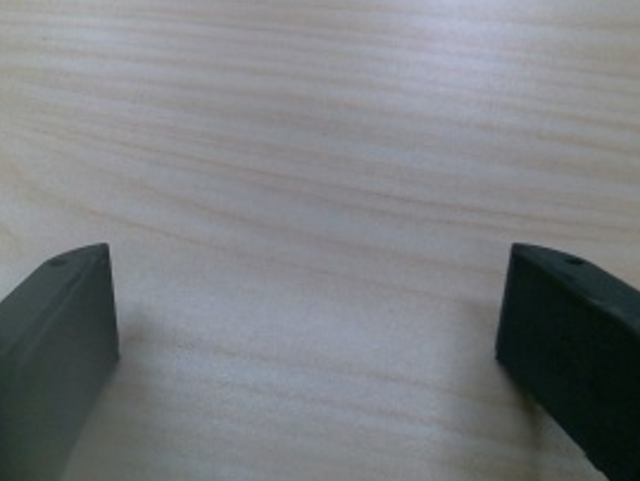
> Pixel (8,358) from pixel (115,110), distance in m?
0.088 m
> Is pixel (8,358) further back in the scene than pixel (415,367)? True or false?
false
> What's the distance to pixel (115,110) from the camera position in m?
0.129 m
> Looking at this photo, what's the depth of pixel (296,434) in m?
0.096 m
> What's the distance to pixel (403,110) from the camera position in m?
0.137 m
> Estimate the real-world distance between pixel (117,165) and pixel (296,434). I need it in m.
0.075 m
